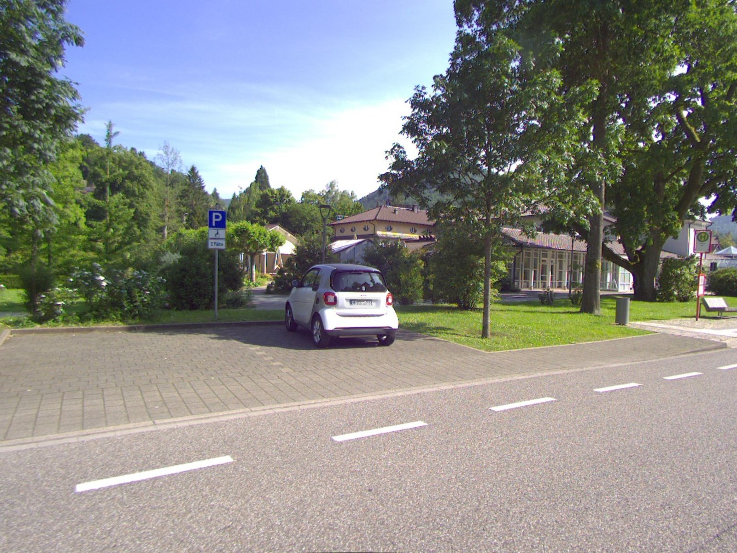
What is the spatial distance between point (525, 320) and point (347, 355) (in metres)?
7.05

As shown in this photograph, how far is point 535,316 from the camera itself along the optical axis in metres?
14.2

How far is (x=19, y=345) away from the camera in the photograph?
725cm

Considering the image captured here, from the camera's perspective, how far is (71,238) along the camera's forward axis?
18.2 metres

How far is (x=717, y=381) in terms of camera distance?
23.5ft

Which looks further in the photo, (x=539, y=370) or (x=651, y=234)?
(x=651, y=234)

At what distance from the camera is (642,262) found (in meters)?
26.5

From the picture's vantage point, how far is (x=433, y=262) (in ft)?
53.6

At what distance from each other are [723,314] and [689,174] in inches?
446

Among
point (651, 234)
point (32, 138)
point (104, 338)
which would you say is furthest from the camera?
point (651, 234)

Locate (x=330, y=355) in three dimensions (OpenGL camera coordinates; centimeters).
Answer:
(-68, -131, -784)

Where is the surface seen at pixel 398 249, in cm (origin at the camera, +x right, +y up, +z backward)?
(232, 203, -3544)

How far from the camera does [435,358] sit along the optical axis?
805 centimetres

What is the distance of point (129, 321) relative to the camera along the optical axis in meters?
9.62

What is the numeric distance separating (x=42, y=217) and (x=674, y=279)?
2894 centimetres

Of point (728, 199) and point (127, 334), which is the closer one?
point (127, 334)

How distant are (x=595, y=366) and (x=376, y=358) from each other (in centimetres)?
385

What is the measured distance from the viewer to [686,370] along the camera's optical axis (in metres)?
7.95

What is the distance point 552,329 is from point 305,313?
642 centimetres

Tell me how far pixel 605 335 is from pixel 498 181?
4.62 m

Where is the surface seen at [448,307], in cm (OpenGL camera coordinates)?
(271, -101, -1545)

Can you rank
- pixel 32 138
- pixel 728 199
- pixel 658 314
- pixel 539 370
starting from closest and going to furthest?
1. pixel 32 138
2. pixel 539 370
3. pixel 658 314
4. pixel 728 199

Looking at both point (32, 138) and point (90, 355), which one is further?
point (90, 355)
